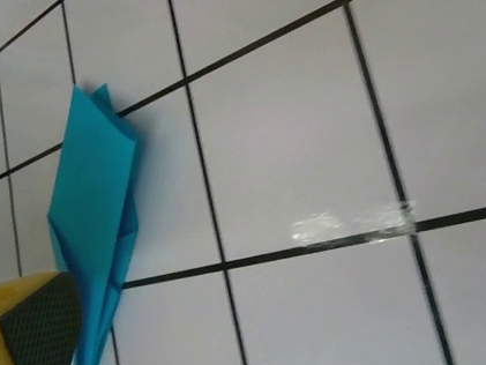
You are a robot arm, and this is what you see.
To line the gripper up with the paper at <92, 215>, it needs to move 12 centimeters left.
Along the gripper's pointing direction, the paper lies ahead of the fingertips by 16 centimeters.
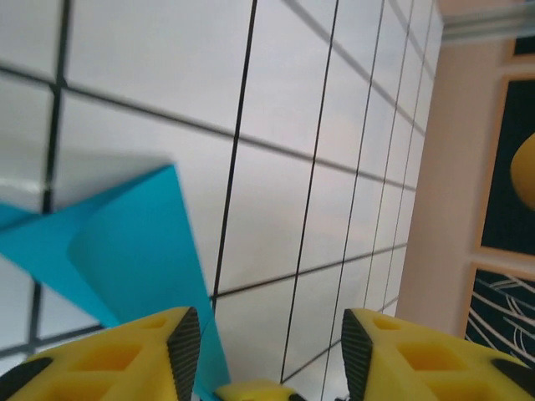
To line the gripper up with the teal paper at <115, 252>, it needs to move 7 centimeters left.
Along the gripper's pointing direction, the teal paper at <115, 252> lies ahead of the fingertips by 5 centimeters.
